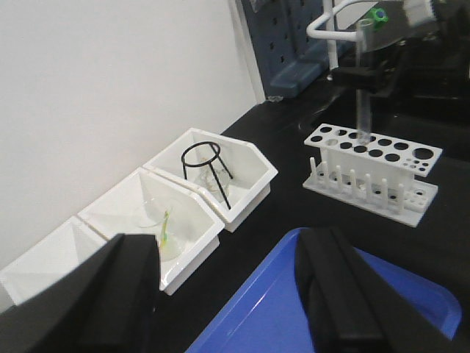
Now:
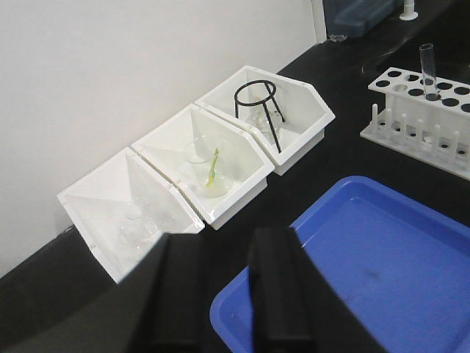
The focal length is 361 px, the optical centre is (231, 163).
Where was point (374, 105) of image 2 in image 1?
[312, 158]
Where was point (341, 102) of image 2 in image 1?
[282, 157]
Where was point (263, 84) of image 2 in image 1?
[208, 145]
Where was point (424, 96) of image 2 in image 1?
[352, 149]
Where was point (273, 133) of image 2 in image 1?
[221, 191]
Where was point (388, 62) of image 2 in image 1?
[321, 119]
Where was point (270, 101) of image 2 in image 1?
[216, 160]
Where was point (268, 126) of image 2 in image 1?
[216, 185]
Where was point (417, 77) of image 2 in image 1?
[345, 132]
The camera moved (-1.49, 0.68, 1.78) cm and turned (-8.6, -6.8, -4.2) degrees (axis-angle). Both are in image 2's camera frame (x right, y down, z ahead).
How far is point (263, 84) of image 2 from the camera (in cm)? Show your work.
Match in image 1: (208, 145)
Lens distortion: small
Corrected for the turn = (208, 145) rotated by (8.6, 6.8, 4.2) degrees = (254, 90)
Disparity in x = 254 - 263 = -9 px, too small to triangulate
Estimated depth ≈ 72.9 cm
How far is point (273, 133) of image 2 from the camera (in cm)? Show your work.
Match in image 1: (221, 191)
Lens distortion: small
Corrected for the turn = (221, 191) rotated by (8.6, 6.8, 4.2) degrees = (264, 137)
Disparity in x = 264 - 273 = -9 px, too small to triangulate
Estimated depth ≈ 68.9 cm
